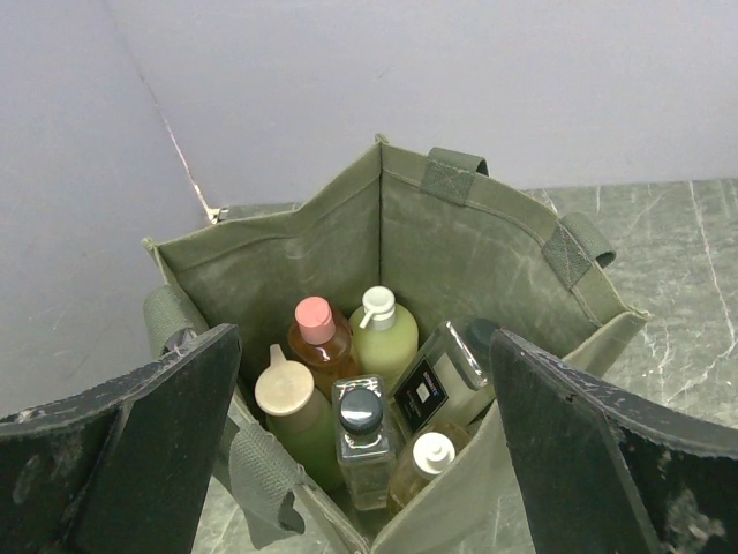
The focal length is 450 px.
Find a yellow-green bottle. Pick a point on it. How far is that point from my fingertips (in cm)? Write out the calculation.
Where the fingertips would meet: pixel (371, 337), depth ≈ 14.9 cm
Yellow-green bottle: pixel (385, 329), depth ≈ 44.6 cm
Ahead = object depth − fingertip depth = 44.6 − 14.9 = 29.7 cm
Right of the fingertips ≈ 1.6 cm
Down from the fingertips ≈ 3.0 cm
Straight-line distance = √(ahead² + right² + down²) = √(29.7² + 1.6² + 3.0²) = 29.9 cm
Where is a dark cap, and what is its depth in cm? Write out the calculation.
Position in the image: (360, 409)
Edge pixels: (360, 388), (360, 434)
Size in pixels = 434 − 388 = 46 px
Physical size ≈ 3.5 cm
Distance from the camera = focal length × physical size ÷ size in pixels = 450 × 3.5 ÷ 46 = 34.2 cm
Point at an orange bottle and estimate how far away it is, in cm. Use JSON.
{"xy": [318, 337], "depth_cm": 38.8}
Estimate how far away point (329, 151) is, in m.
0.70
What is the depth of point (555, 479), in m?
0.10
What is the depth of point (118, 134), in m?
0.53
